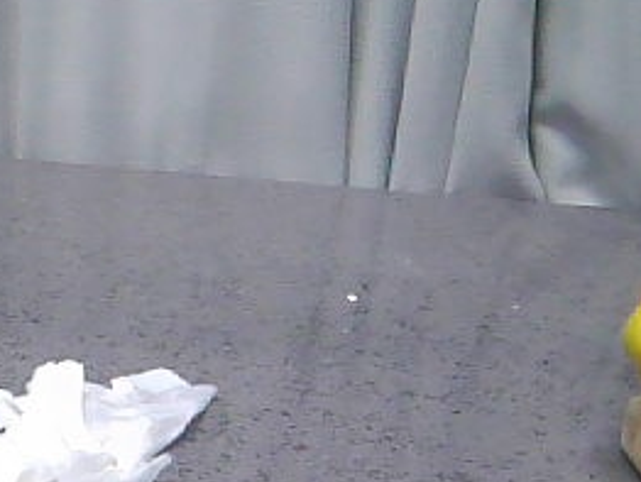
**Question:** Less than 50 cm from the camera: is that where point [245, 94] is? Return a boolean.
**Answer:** false

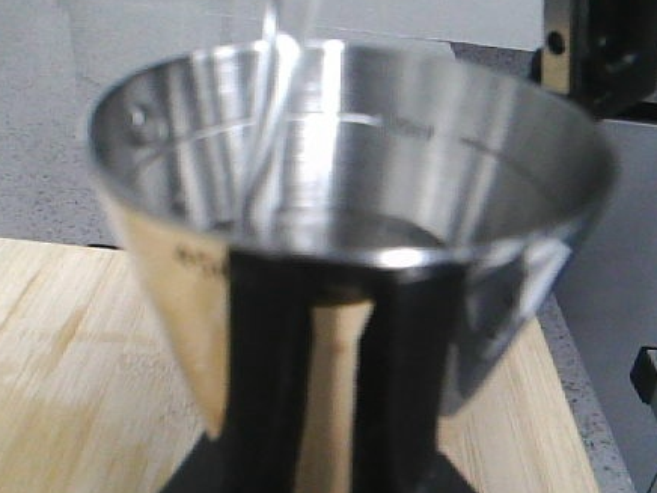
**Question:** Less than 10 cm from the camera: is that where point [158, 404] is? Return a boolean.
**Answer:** false

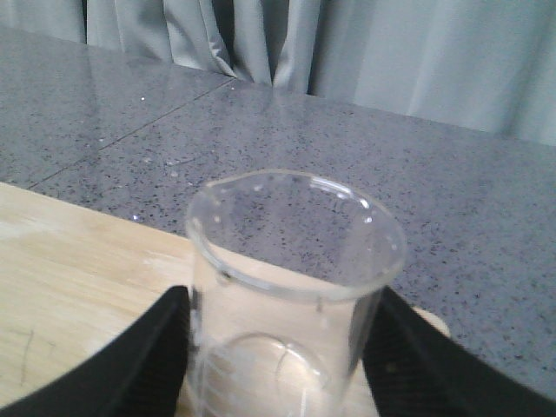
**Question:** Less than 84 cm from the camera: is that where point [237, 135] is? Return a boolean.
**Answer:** true

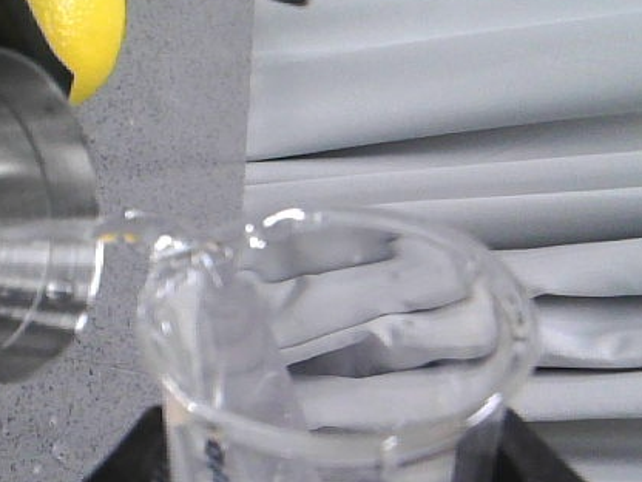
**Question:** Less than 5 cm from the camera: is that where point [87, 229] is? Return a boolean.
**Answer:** false

